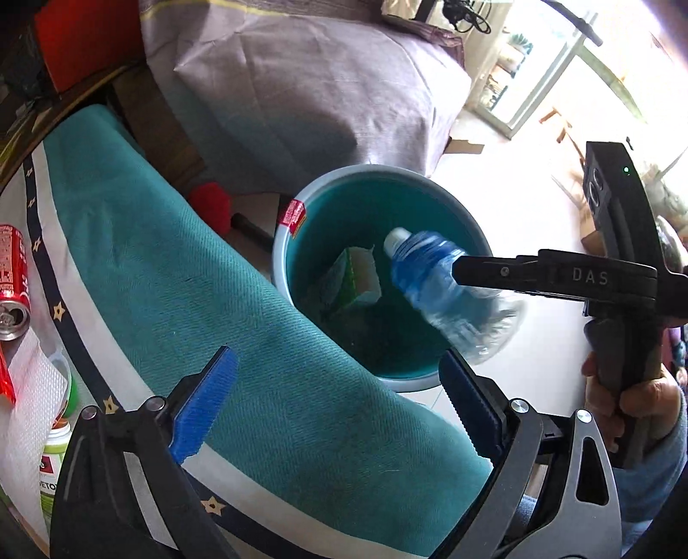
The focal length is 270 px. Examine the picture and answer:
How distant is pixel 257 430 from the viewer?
0.126m

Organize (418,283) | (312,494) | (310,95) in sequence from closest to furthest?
(312,494)
(418,283)
(310,95)

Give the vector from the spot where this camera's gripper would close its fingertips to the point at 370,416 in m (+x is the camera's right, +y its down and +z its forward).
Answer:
(0.020, 0.045, 0.009)

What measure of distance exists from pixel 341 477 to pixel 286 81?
386mm

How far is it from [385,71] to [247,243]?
525mm

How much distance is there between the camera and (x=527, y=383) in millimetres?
677

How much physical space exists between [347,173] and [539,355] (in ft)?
3.097

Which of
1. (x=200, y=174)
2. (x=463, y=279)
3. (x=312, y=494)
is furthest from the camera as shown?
(x=200, y=174)

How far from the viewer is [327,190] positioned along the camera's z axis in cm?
25.9

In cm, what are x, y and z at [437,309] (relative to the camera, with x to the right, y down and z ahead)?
(7.7, 2.3, 19.0)

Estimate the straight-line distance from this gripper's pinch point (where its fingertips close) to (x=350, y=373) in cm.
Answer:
2.7

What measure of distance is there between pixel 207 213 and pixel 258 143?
31.6cm

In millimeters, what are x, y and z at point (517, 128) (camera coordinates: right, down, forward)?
(1065, -885, 1091)

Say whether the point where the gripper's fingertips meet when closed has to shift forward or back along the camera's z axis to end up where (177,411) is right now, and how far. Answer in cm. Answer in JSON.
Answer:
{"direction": "back", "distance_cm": 6.7}

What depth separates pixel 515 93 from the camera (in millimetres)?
959

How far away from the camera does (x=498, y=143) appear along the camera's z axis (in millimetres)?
1132

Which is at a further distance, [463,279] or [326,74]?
[326,74]

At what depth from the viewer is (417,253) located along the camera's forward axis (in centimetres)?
21.0

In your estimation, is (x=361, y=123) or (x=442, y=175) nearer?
(x=361, y=123)

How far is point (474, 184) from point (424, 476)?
1097 mm

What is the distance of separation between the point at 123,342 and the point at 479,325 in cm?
24.2

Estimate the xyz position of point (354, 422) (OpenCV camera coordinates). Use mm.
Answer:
(10, 82, 137)

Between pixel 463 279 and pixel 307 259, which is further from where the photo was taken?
pixel 307 259

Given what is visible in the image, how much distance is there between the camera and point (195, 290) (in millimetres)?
145

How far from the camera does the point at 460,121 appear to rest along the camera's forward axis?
3.665 feet

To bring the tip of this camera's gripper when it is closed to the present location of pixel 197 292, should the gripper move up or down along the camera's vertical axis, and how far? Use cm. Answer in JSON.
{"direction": "up", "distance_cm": 2.7}

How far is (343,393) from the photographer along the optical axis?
14.1 centimetres
